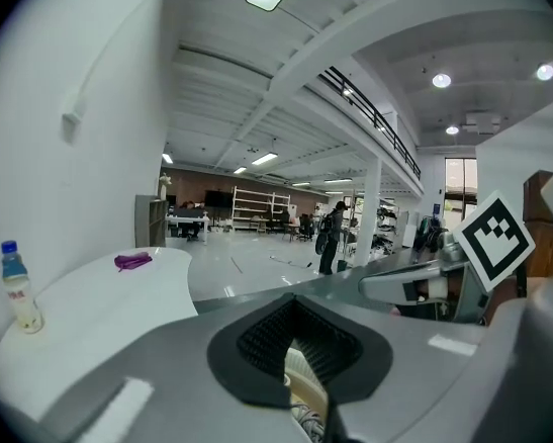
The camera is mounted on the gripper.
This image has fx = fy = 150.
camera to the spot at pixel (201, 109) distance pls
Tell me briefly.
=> That's 2.16 m.
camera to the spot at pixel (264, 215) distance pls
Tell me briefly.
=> That's 5.75 m.
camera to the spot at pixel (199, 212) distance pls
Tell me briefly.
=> That's 4.07 m.
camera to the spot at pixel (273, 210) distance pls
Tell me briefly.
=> That's 5.61 m.
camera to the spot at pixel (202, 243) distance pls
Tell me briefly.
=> That's 4.30 m.
